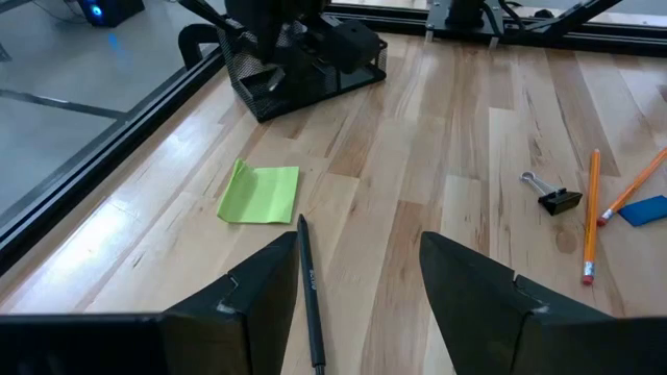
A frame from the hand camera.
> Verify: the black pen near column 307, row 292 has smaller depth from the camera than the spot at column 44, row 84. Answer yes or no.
yes
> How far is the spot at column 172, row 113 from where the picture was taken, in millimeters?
Somewhere near 463 mm.
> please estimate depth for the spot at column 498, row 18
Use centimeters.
I'd say 57.1 cm.
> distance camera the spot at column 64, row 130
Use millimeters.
The camera is 1978 mm from the spot at column 64, row 130.
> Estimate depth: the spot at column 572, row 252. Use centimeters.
Somewhere near 29.6 cm.
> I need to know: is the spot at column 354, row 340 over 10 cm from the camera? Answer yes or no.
yes
